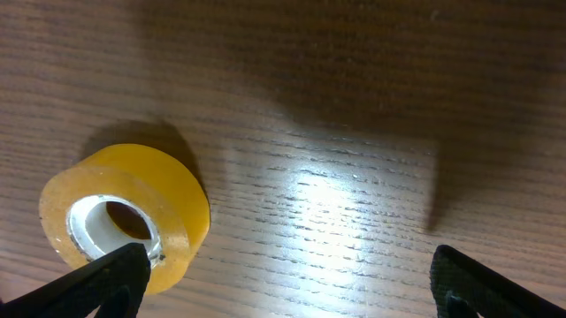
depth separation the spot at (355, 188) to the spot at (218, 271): 2.5cm
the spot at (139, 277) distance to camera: 9.7cm
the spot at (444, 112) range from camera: 8.5cm
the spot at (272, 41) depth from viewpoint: 8.2cm
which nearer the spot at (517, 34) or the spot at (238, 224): the spot at (517, 34)
